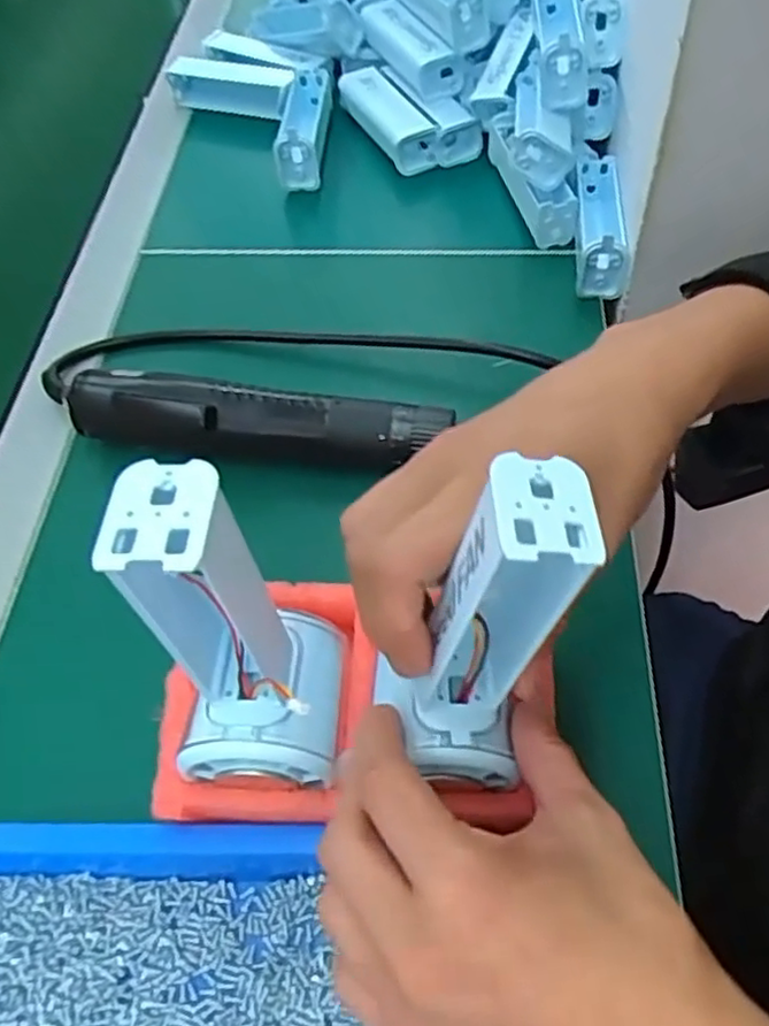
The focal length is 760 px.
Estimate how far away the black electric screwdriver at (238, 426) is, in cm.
38.7
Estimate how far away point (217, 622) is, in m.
0.205
